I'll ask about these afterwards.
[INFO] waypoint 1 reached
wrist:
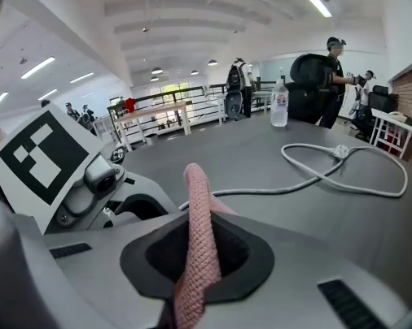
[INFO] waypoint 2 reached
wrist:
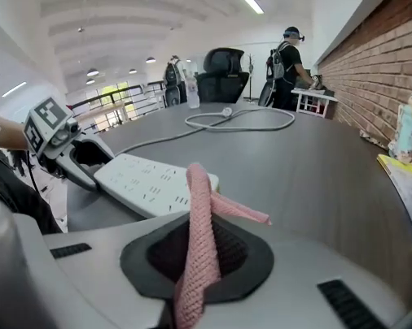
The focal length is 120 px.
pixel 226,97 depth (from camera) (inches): 33.9
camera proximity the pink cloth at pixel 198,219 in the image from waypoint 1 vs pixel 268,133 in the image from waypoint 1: pink cloth at pixel 198,219 in the image from waypoint 1
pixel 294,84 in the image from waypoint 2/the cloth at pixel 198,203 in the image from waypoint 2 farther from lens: pixel 294,84 in the image from waypoint 2
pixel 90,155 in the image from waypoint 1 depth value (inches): 3.2
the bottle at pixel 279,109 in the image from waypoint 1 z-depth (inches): 17.1
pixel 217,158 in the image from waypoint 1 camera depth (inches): 13.0
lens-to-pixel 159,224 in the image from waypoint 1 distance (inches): 3.0
